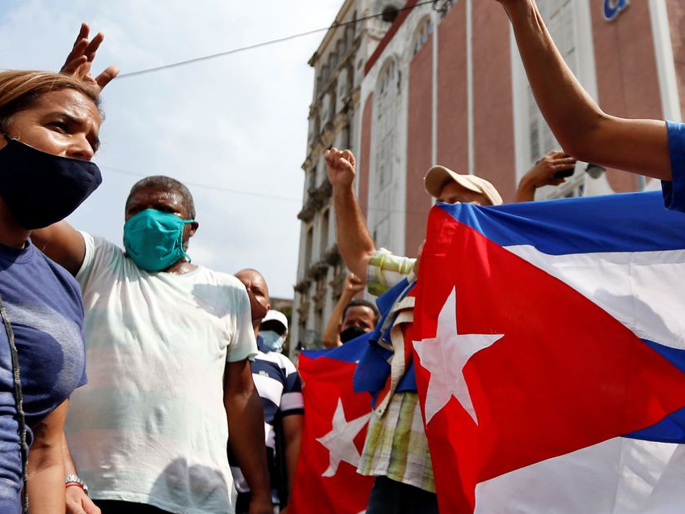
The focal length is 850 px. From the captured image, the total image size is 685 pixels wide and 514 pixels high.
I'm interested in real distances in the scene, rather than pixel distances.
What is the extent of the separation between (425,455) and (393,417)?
0.23 m

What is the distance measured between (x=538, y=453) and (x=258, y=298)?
2.45 m

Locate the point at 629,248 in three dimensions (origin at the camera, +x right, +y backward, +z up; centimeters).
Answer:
(103, -292, 3)

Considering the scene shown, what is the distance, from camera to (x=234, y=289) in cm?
349

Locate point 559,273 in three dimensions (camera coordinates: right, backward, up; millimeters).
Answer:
(779, -2977, -61)

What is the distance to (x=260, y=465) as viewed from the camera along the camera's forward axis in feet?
11.8

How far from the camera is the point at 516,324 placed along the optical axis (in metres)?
2.96

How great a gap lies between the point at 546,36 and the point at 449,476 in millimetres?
1652

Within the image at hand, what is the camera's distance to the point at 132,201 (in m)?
3.49

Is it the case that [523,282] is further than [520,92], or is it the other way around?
[520,92]

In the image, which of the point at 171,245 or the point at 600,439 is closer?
the point at 600,439

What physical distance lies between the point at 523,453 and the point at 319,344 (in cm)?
2853

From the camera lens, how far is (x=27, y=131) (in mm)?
1852

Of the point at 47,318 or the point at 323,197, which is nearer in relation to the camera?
the point at 47,318

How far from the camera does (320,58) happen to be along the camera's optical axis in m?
39.6

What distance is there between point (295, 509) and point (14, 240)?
314 centimetres

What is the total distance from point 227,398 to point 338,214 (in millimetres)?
858

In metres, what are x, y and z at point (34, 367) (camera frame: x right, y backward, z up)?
(-0.57, -1.78, -0.21)

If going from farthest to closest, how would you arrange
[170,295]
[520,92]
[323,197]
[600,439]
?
[323,197] > [520,92] > [170,295] > [600,439]

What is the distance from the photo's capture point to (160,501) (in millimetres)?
2895

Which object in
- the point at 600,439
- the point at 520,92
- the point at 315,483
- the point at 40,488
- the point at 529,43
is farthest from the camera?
the point at 520,92

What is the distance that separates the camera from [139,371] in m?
3.04

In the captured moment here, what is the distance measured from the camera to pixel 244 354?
11.5ft
